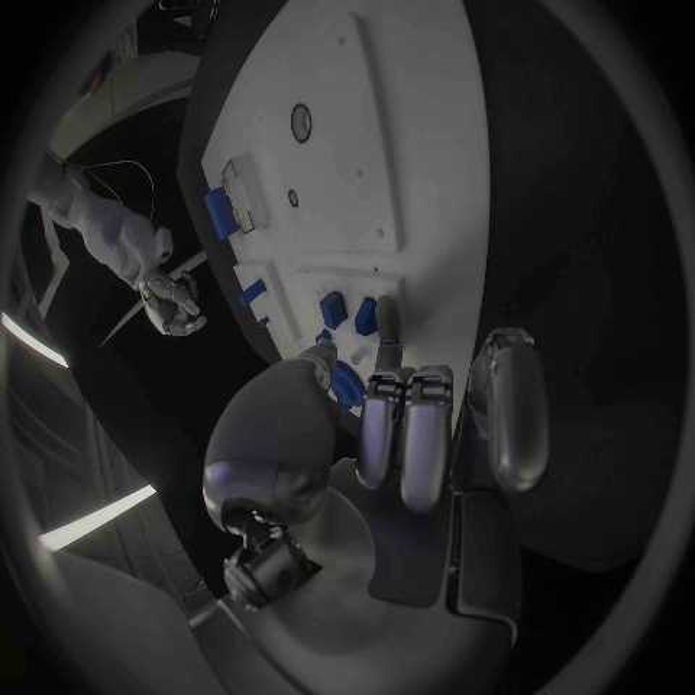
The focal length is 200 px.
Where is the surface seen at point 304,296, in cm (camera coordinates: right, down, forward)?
(-5.1, -4.6, 21.0)

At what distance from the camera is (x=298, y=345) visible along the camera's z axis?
32.5 cm

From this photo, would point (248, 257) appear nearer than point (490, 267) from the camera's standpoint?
No

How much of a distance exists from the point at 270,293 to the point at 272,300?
0.010 meters

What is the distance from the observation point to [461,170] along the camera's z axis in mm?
71

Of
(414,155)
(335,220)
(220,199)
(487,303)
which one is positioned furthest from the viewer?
(220,199)

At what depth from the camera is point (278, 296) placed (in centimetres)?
25.7

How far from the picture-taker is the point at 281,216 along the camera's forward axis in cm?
17.9

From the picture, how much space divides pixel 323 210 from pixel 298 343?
21.4 cm

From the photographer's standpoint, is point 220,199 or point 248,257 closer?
point 220,199

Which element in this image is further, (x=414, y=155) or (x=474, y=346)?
(x=474, y=346)

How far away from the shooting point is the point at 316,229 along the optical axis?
14.7 cm

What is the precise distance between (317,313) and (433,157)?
16.3 cm

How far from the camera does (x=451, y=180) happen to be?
7.7 centimetres

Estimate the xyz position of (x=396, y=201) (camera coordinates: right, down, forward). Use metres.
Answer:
(0.025, -0.067, 0.100)

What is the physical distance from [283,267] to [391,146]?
0.180 metres

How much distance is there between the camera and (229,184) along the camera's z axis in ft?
0.578

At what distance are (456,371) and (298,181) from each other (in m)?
0.169

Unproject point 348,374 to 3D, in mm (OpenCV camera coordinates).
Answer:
(-4, 25, 238)

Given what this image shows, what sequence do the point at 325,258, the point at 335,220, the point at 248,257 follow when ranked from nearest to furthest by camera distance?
the point at 335,220 < the point at 325,258 < the point at 248,257

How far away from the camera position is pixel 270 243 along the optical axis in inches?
8.76

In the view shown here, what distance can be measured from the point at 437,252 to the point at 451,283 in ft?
0.055

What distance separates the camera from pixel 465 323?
0.371 feet
